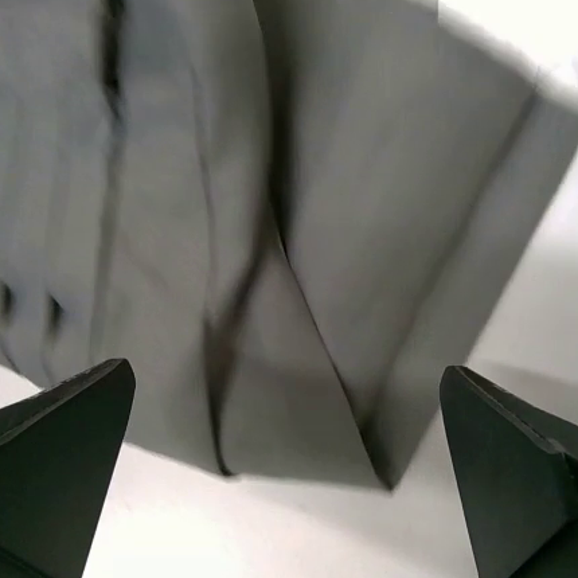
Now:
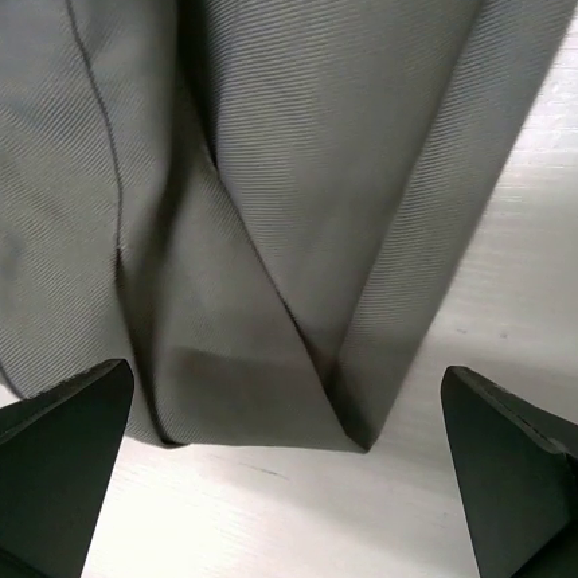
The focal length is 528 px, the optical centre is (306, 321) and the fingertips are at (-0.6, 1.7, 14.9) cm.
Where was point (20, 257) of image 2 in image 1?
[128, 315]
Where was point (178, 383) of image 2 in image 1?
[240, 423]
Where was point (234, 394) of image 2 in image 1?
[285, 434]
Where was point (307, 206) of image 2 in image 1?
[357, 286]
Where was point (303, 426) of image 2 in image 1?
[340, 465]
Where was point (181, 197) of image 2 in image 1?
[257, 275]
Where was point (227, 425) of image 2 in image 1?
[277, 460]
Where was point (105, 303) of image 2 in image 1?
[191, 354]
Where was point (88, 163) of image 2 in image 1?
[190, 244]
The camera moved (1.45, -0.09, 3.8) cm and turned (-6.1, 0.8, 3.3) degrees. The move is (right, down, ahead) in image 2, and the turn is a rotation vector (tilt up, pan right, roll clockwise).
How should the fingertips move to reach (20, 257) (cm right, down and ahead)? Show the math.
In image 1: (128, 315)
Lens distortion: small
Without the rotation = (128, 315) rotated by (6.1, -0.8, -3.3) degrees = (117, 269)
Shift in x = 117 - 20 = 97 px
Pixels from centre = 117 - 306 = -189 px
Depth = (focal length * move right - pixels from centre * move ahead) / shift = (528 * 1.45 - (-189) * 3.8) / 97 = (765.6 - (-718.2)) / 97 = 1483.8 / 97 = 15.3 cm
Right of the camera = (x - centre x) * depth / focal length = (20 - 306) * 15.3 / 528 = -8.3 cm
Down from the camera = (y - centre y) * depth / focal length = (257 - 321) * 15.3 / 528 = -1.9 cm
Offset = (right, down, depth) - fingertips = (-8.3, -1.9, 15.3) - (-0.6, 1.7, 14.9) = (-7.7, -3.6, 0.4) cm
Between the fingers? no
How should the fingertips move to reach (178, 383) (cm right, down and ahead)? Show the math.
In image 1: (240, 423)
Lens distortion: small
Without the rotation = (240, 423) rotated by (6.1, -0.8, -3.3) degrees = (238, 370)
Shift in x = 238 - 178 = 60 px
Pixels from centre = 238 - 306 = -68 px
Depth = (focal length * move right - pixels from centre * move ahead) / shift = (528 * 1.45 - (-68) * 3.8) / 60 = (765.6 - (-258.4)) / 60 = 1024 / 60 = 17.1 cm
Right of the camera = (x - centre x) * depth / focal length = (178 - 306) * 17.1 / 528 = -4.1 cm
Down from the camera = (y - centre y) * depth / focal length = (383 - 321) * 17.1 / 528 = 2.0 cm
Offset = (right, down, depth) - fingertips = (-4.1, 2.0, 17.1) - (-0.6, 1.7, 14.9) = (-3.5, 0.3, 2.2) cm
Between the fingers? no
